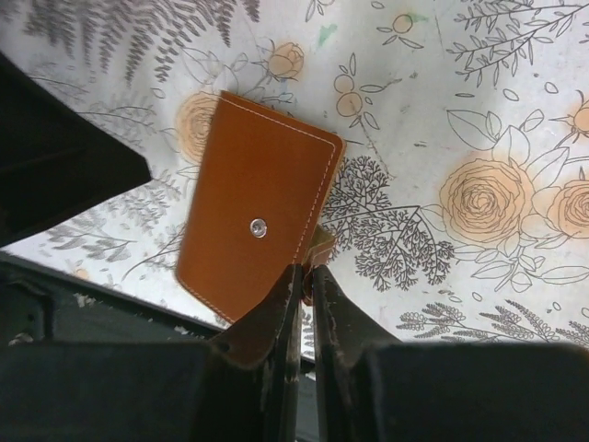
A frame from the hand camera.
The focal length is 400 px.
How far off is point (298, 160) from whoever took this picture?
About 0.181 meters.
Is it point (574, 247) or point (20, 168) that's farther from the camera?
Point (574, 247).
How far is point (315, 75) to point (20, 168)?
About 0.130 meters.
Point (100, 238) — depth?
About 0.260 meters.
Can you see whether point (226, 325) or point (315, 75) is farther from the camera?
Point (226, 325).
